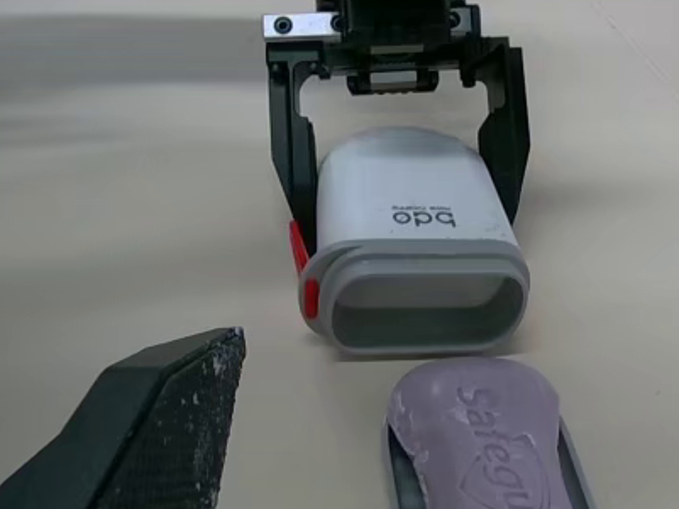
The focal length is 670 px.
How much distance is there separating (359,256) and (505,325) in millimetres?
54

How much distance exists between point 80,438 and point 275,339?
0.152 m

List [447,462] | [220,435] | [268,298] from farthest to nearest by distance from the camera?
[268,298], [447,462], [220,435]

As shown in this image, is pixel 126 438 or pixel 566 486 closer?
pixel 126 438

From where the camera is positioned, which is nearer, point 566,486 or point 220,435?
point 220,435

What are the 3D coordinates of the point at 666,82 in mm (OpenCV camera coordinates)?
(183, -97, 361)

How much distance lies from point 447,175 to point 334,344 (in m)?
0.068

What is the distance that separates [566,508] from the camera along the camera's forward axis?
15.3 cm

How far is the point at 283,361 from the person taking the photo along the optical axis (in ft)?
0.696

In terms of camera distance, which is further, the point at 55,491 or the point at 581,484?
the point at 581,484

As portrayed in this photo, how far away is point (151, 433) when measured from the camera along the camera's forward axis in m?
0.069

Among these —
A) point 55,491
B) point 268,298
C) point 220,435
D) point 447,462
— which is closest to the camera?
point 55,491

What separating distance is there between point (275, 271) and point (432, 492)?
0.106 meters

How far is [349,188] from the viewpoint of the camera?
0.217m

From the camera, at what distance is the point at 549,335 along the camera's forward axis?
0.707 feet

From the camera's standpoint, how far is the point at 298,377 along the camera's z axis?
20.8cm

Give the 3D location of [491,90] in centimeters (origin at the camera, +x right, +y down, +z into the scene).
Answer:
(5.6, -6.0, 24.1)

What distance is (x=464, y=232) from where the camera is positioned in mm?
200

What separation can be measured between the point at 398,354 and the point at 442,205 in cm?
5.0

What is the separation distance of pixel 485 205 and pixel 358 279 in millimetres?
49

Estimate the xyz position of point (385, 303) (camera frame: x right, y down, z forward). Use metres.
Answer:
(0.015, 0.016, 0.208)

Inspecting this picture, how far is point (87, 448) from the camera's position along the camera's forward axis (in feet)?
0.214

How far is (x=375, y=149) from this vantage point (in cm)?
23.2
